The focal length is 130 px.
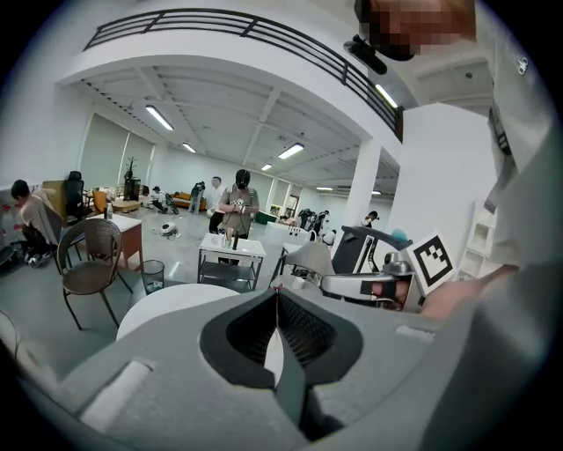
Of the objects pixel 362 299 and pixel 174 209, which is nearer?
pixel 362 299

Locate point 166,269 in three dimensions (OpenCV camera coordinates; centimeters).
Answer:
(-165.8, 71.2, 156.9)

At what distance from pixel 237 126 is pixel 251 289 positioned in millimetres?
3308

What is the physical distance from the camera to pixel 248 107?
74.26 inches

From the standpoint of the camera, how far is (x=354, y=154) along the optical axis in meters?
2.351

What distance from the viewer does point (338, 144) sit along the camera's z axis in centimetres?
243.9

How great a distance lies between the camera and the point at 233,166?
502.4 cm

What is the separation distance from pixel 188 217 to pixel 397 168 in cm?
591.6

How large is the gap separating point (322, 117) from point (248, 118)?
136.4 centimetres

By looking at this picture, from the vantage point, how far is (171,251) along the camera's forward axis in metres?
2.018

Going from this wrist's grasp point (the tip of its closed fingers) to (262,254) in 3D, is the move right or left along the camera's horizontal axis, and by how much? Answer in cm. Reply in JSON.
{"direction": "left", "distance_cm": 17.8}

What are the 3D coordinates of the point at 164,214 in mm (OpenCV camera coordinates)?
(-3810, -235, 3670)

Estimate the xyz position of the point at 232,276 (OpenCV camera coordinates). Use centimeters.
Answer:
(-52.8, 64.0, 143.7)

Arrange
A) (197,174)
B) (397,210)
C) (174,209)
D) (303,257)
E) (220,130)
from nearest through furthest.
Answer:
(303,257) < (397,210) < (220,130) < (174,209) < (197,174)

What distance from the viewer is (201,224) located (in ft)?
12.678

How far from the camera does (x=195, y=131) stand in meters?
3.127

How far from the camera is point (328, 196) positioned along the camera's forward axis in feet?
16.570

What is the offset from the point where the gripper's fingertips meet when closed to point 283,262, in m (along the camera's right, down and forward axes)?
(0.044, 0.312, 1.048)

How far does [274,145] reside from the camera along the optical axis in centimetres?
338.6

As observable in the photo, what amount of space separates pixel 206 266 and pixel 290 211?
4086 mm

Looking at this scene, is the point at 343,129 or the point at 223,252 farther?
the point at 343,129

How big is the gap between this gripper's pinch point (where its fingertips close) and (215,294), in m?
0.537

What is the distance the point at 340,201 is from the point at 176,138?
20.836ft

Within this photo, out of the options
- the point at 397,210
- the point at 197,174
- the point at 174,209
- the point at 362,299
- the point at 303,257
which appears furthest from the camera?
the point at 197,174

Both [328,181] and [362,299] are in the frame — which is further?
[328,181]

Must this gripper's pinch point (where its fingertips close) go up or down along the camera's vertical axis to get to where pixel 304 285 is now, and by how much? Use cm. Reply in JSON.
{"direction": "down", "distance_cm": 50.8}

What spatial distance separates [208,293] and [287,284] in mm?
704
